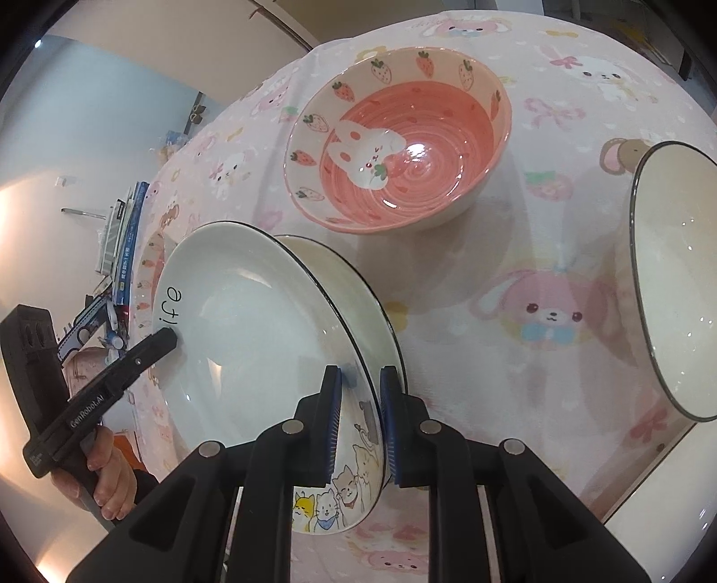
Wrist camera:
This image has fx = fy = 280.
In this image, which is closer: the surface at x=300, y=368 or the surface at x=211, y=176?
A: the surface at x=300, y=368
B: the surface at x=211, y=176
A
How far is the surface at x=248, y=417 from me, looking through this camera?
A: 0.17 m
B: 0.33 m
C: 0.64 m
A
how far away is the surface at x=211, y=176 from the surface at x=300, y=368
A: 0.30 m
B: 0.58 m
C: 1.13 m
A
How much distance separates the camera from the surface at x=240, y=477?
A: 0.06 m
B: 0.13 m
A
Say the depth of the surface at x=374, y=398.
A: 0.10 m
B: 0.05 m
C: 0.02 m
D: 0.21 m
A
